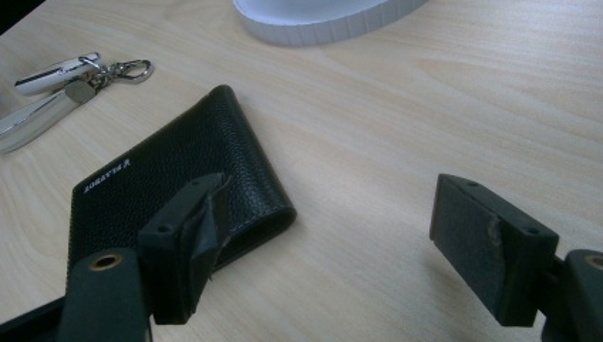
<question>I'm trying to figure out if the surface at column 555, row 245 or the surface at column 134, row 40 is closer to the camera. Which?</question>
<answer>the surface at column 555, row 245</answer>
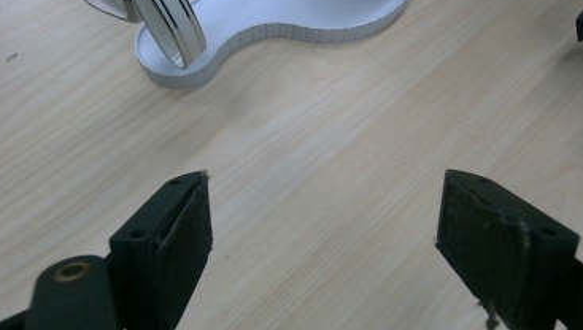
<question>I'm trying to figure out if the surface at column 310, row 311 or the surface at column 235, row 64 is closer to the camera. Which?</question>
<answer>the surface at column 310, row 311</answer>
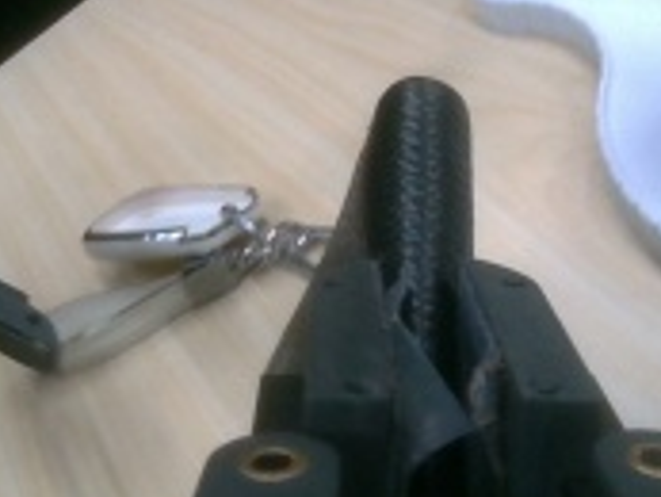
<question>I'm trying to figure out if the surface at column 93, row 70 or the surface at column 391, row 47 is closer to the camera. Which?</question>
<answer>the surface at column 391, row 47</answer>
